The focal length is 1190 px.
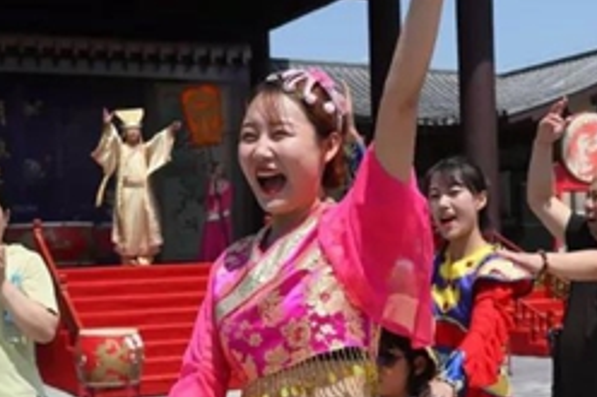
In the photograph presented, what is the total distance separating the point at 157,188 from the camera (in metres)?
19.2

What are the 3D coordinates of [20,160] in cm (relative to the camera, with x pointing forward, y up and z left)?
(1887, 56, 421)

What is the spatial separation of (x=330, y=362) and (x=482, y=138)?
34.4ft

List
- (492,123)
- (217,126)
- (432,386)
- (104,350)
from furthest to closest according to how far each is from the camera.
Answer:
(217,126) → (492,123) → (104,350) → (432,386)

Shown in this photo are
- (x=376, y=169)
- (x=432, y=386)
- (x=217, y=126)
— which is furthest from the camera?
(x=217, y=126)

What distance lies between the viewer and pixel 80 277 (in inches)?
503

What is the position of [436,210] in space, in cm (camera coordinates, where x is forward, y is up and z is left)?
(362, -4, -42)

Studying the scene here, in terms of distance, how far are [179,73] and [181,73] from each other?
1.5 inches

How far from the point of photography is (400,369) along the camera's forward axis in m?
3.17

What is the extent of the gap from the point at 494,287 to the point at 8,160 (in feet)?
53.0

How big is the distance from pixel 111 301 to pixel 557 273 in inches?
374

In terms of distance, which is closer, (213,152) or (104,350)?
(104,350)

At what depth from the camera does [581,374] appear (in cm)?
381

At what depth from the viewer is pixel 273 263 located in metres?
2.28

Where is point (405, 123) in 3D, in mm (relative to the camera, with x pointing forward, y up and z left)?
(2081, 129, -187)

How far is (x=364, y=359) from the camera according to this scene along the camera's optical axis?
89.5 inches

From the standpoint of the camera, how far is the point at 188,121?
17186 mm

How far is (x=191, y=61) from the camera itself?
63.1 feet

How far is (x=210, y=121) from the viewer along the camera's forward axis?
17393 millimetres

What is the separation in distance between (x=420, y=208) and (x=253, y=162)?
1.09 feet

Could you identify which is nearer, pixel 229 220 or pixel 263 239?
pixel 263 239

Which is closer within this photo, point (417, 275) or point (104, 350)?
point (417, 275)

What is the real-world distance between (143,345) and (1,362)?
7.02 m
